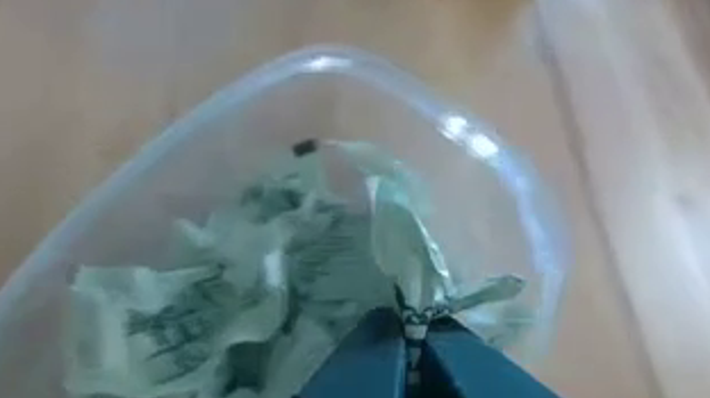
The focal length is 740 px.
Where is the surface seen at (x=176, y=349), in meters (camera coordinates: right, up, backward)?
(-0.036, -0.030, -0.148)

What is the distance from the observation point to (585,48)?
0.328 meters

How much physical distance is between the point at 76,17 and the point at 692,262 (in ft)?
0.756

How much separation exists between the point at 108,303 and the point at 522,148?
0.570 ft

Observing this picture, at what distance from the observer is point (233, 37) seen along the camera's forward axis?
0.841ft

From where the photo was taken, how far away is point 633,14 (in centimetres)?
35.8

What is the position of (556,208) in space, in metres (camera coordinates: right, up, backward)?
(0.071, -0.003, -0.262)

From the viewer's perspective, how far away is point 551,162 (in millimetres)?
277

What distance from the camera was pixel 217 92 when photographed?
0.240 m

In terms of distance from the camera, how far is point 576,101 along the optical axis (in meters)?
0.303

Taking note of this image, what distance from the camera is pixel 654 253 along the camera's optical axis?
268 mm

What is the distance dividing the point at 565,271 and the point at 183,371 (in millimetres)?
146

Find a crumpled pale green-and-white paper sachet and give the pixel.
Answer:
(413, 269)

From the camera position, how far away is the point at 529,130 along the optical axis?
283mm

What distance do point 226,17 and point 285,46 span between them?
0.075ft

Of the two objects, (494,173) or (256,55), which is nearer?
(494,173)

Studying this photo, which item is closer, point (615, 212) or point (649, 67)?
point (615, 212)

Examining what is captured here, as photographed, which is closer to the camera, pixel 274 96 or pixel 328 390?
pixel 328 390
